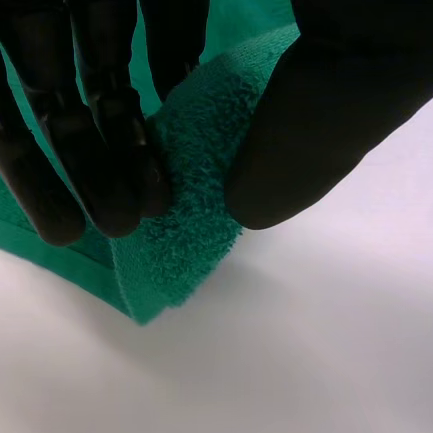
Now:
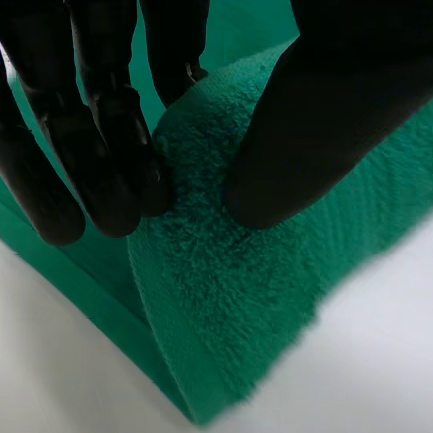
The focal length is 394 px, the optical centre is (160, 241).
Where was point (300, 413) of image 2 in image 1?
[256, 323]
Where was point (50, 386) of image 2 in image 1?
[47, 349]
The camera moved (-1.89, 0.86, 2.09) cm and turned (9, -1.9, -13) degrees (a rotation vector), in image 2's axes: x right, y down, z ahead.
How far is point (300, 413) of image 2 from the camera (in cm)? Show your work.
In image 1: (256, 323)
Lens distortion: small
Corrected for the turn = (256, 323) rotated by (-9, 1.9, 13) degrees = (246, 413)
Parallax in x = 246 - 300 = -54 px
Pixels from centre = 246 - 160 = 86 px
Depth = (focal length * move right - pixels from centre * move ahead) / parallax = (394 * (-1.89) - 86 * 2.09) / (-54) = (-744.66 - 179.74) / (-54) = -924.4 / (-54) = 17.1 cm
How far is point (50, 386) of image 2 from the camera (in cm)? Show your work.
In image 1: (47, 349)
Lens distortion: small
Corrected for the turn = (47, 349) rotated by (-9, 1.9, 13) degrees = (26, 388)
Parallax in x = 26 - 50 = -24 px
Pixels from centre = 26 - 160 = -134 px
Depth = (focal length * move right - pixels from centre * move ahead) / parallax = (394 * (-1.89) - (-134) * 2.09) / (-24) = (-744.66 - (-280.06)) / (-24) = -464.6 / (-24) = 19.4 cm
